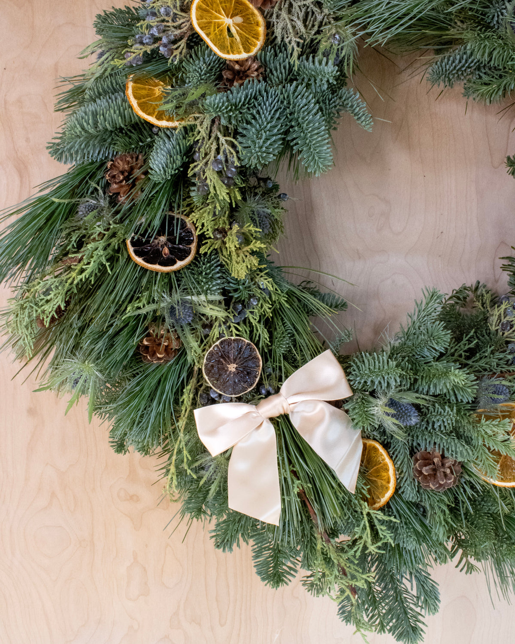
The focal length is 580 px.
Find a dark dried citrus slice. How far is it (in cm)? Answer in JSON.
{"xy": [165, 244], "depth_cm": 49.2}
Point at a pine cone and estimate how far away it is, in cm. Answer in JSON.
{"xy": [125, 175], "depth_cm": 49.8}
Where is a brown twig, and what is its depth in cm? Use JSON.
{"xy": [323, 533], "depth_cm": 51.6}
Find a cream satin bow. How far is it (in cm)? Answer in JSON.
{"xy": [262, 441], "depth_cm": 50.8}
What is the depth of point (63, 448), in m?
0.646
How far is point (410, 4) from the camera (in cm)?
46.9
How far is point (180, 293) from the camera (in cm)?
49.9
